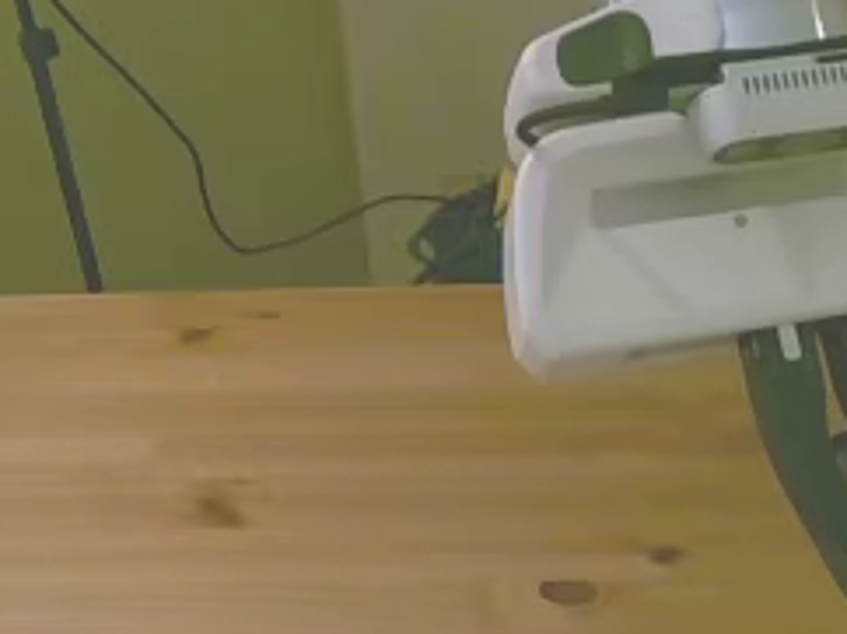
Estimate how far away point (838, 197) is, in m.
0.45
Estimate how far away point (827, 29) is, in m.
0.44
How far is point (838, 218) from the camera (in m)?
0.45
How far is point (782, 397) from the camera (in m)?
0.44
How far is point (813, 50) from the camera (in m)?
0.45
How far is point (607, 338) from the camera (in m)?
0.45
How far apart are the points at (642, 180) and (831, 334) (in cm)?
8.0
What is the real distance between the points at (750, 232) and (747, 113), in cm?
3.9
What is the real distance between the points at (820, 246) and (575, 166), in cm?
8.4
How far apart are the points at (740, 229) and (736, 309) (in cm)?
2.7
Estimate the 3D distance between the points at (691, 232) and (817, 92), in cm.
6.3
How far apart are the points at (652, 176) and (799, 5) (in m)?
0.07
